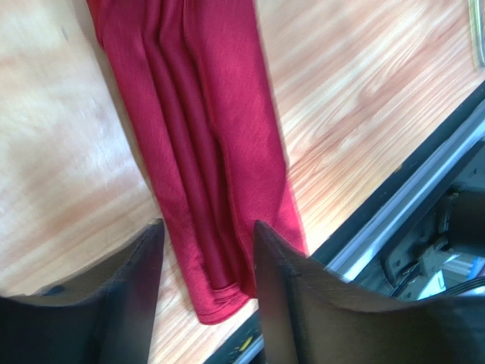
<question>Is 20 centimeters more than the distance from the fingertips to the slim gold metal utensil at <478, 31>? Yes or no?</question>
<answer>no</answer>
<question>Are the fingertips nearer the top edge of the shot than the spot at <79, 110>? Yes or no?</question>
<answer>no</answer>
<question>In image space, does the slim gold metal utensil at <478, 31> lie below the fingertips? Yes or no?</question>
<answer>no</answer>
